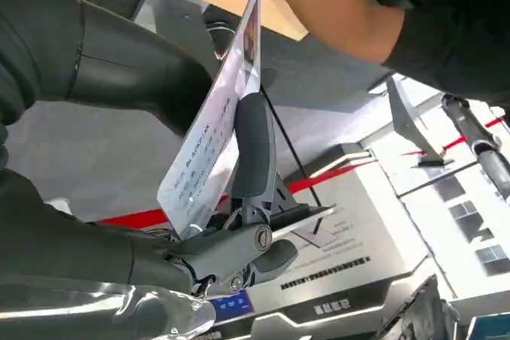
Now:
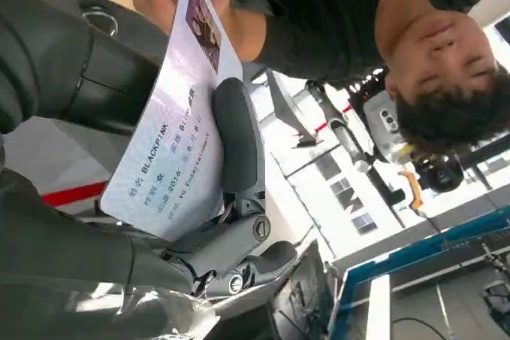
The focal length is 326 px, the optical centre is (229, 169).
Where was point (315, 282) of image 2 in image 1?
[432, 325]
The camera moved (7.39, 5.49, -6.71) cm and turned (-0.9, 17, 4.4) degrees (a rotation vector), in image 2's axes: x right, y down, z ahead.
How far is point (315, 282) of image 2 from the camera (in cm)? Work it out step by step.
Match in image 1: (432, 325)
Lens distortion: small
Without the rotation = (432, 325) rotated by (0.9, -17, -4.4) degrees = (324, 289)
Parallax in x = 324 − 315 = 9 px, too small to triangulate
Estimated depth ≈ 330.4 cm
